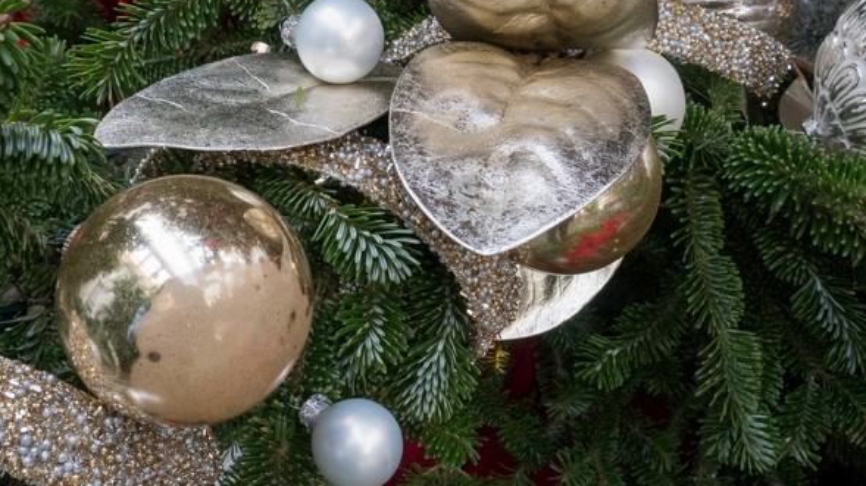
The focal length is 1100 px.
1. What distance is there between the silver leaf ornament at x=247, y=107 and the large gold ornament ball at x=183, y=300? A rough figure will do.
4 in
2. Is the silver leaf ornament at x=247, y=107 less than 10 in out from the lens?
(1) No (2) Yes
(1) No
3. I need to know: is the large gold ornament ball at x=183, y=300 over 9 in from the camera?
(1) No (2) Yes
(2) Yes
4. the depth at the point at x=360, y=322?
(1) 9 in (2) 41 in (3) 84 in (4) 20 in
(4) 20 in
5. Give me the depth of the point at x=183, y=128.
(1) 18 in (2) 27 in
(1) 18 in
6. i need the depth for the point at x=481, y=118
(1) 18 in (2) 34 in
(1) 18 in
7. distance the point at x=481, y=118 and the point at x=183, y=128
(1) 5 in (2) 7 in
(1) 5 in
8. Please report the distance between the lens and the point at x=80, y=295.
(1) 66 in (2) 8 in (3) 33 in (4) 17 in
(4) 17 in
